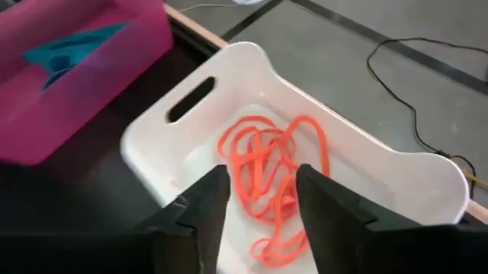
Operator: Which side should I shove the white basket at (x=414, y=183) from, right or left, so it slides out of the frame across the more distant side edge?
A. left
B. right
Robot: B. right
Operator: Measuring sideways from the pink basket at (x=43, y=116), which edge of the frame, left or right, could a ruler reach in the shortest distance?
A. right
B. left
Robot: B. left
